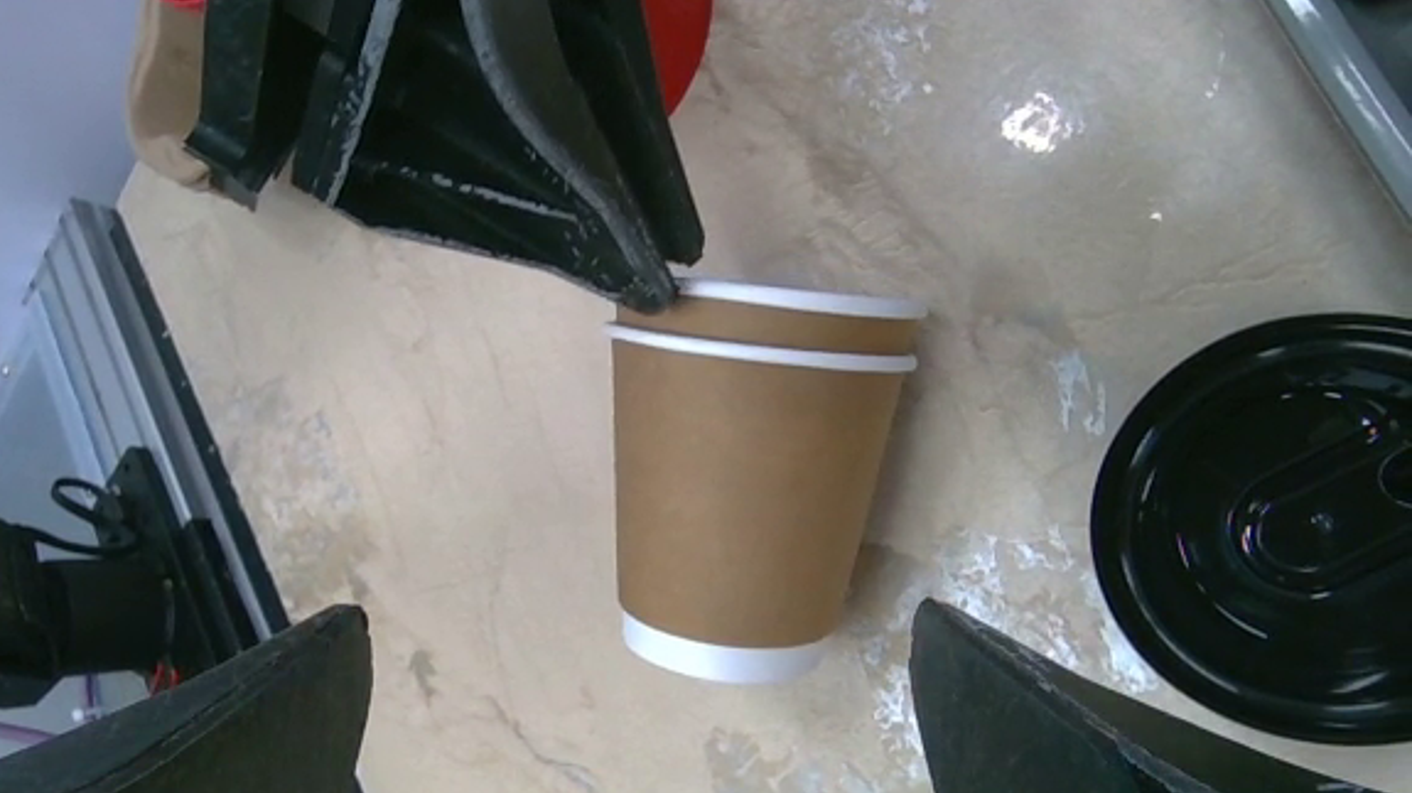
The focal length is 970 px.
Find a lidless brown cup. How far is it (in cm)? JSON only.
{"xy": [750, 445], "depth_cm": 23.9}
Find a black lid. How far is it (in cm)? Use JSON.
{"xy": [1251, 516], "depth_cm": 21.9}
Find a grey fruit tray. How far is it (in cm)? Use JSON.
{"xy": [1354, 50], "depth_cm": 17.6}
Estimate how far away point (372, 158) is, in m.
0.193
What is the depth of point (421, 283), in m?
0.431
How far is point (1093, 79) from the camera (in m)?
0.263
